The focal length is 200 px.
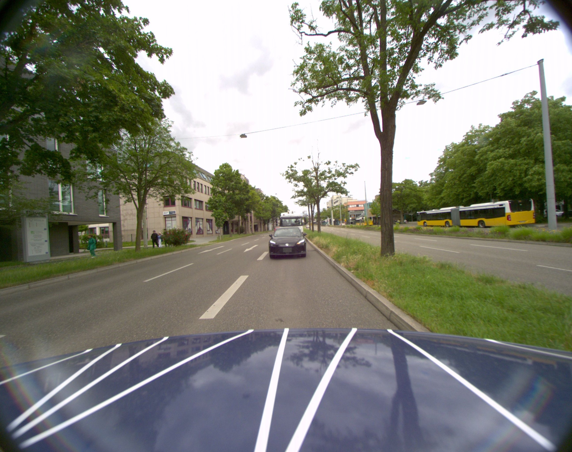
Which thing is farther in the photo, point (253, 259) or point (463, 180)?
point (463, 180)

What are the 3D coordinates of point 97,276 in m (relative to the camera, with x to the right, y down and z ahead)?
(-7.32, 1.85, 7.74)

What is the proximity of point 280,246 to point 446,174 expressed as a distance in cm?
4304

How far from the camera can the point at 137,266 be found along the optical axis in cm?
974

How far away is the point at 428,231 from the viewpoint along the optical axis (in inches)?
874

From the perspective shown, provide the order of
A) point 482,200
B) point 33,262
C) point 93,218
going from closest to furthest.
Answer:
1. point 33,262
2. point 93,218
3. point 482,200

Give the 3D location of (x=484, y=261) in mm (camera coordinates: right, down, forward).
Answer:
(8063, 1363, 8197)

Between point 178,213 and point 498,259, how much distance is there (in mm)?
34159

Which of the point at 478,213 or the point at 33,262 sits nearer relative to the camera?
the point at 33,262

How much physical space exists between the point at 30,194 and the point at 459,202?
165 ft

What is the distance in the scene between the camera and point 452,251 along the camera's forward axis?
37.5 ft

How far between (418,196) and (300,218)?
50.1 m

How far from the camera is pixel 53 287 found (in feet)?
20.8

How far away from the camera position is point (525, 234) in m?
12.5

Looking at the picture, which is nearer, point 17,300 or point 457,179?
point 17,300

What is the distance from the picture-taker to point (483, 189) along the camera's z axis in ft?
86.6

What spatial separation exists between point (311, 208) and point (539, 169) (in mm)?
26620

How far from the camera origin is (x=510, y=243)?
508 inches

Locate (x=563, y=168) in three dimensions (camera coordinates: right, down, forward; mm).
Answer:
(27111, -5866, 19709)

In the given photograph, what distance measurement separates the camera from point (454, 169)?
36390mm

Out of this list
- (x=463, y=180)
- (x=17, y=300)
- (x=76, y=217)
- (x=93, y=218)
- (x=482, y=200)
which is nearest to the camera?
(x=17, y=300)

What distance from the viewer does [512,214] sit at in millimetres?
21609

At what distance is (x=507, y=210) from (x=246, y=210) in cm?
3837
